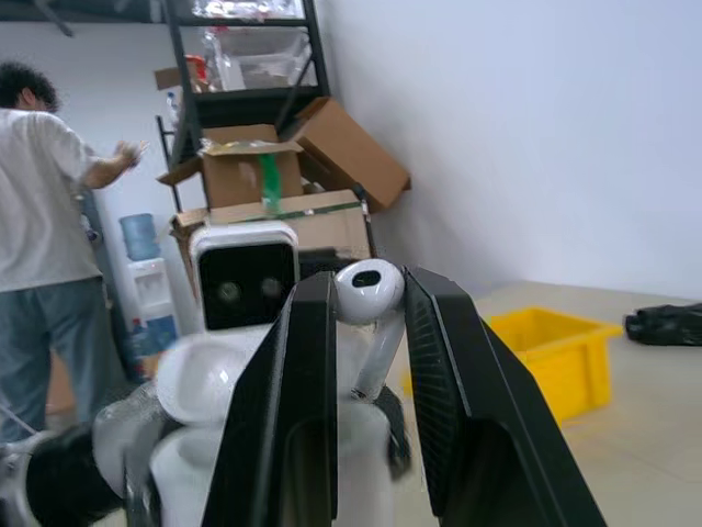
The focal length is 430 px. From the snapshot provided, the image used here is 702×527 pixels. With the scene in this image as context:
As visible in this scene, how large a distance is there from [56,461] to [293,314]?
10.02 inches

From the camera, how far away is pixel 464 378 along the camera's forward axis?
0.207 ft

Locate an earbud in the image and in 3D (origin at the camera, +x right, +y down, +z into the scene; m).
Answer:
[370,296], at (0.006, 0.008, 0.098)

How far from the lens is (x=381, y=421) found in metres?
0.100

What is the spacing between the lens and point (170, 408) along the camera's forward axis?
0.329 ft

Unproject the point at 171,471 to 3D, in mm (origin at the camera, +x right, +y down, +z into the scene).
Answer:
(-37, 46, 93)

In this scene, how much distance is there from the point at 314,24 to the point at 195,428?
1535 millimetres

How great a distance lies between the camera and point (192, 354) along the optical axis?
10.7 centimetres

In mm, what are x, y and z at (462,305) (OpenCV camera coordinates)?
(21, 8, 76)

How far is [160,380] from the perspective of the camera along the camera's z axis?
4.08 inches

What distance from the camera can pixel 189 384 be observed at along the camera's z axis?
0.104m

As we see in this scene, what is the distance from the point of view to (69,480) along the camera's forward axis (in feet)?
0.790

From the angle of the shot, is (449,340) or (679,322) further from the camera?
(679,322)

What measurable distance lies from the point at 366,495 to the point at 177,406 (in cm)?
4.8

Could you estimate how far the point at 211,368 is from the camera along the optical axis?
0.349 ft

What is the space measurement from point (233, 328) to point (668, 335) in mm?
552

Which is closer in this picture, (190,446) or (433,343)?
(433,343)

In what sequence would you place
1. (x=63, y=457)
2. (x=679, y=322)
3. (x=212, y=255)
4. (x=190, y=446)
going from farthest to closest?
1. (x=679, y=322)
2. (x=63, y=457)
3. (x=212, y=255)
4. (x=190, y=446)
